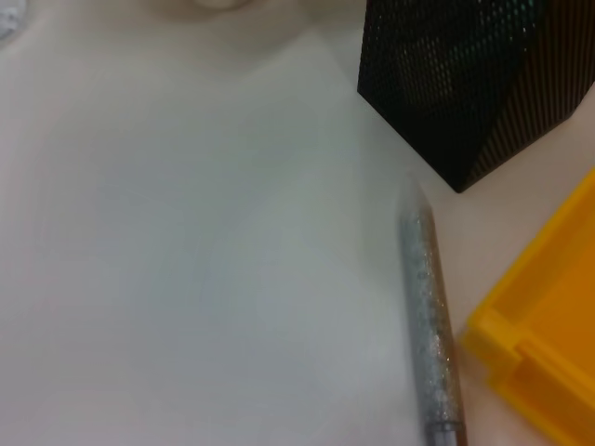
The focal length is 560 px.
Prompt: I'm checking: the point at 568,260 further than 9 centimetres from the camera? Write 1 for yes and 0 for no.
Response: 1

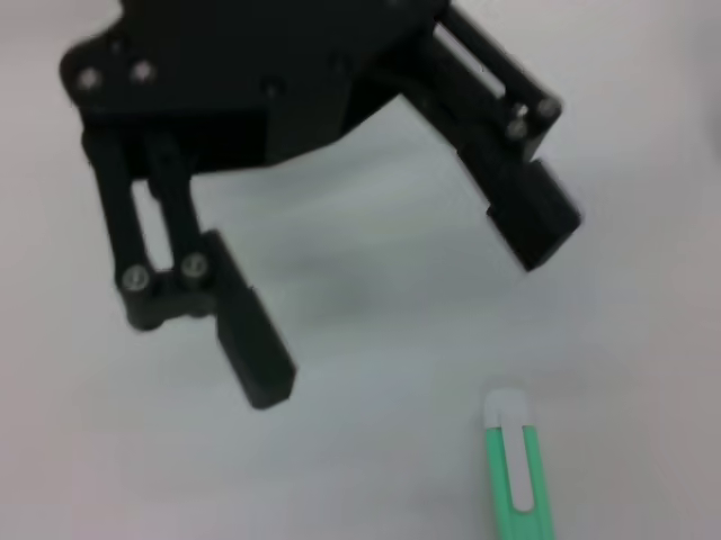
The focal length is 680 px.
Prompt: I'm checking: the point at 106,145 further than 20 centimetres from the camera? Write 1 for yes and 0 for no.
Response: 0

